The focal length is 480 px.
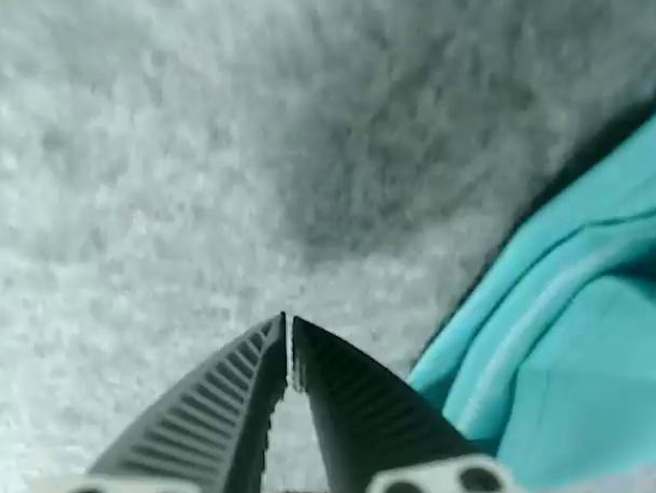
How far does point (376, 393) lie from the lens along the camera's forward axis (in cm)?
9.9

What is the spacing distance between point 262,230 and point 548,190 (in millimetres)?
73

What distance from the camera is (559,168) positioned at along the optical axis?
0.390ft

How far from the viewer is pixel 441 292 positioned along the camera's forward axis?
145 mm

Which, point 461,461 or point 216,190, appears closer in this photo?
point 461,461

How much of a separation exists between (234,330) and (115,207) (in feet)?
0.17

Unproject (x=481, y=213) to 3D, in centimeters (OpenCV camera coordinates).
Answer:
(4.0, -0.9, 12.6)

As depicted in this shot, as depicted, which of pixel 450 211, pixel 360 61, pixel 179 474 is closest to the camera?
pixel 179 474

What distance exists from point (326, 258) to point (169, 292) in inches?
1.81

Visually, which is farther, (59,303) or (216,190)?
(59,303)

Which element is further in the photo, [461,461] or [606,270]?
[606,270]

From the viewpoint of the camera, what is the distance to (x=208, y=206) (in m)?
0.12

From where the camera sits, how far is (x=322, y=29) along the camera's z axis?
9.4 cm

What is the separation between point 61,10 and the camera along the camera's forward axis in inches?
3.47

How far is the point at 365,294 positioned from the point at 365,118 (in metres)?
0.06

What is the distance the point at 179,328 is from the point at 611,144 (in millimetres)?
126

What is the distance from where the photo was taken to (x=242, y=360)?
0.356 ft

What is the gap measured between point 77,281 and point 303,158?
0.236ft

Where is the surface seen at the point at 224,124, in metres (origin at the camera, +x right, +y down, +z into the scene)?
(-0.022, -0.026, 0.105)

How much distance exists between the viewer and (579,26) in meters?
0.10

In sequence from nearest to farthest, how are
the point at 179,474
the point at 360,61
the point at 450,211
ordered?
the point at 179,474 < the point at 360,61 < the point at 450,211

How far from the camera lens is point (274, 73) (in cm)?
9.8

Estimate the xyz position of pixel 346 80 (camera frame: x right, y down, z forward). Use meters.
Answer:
(0.004, -0.034, 0.100)
